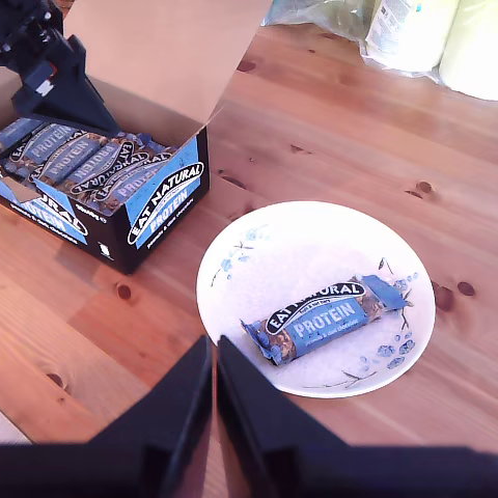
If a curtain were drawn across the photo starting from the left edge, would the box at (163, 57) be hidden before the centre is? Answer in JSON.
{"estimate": "yes"}
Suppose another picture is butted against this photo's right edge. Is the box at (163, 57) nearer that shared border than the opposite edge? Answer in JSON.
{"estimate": "no"}
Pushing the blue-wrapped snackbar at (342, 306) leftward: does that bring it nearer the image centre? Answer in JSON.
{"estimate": "yes"}
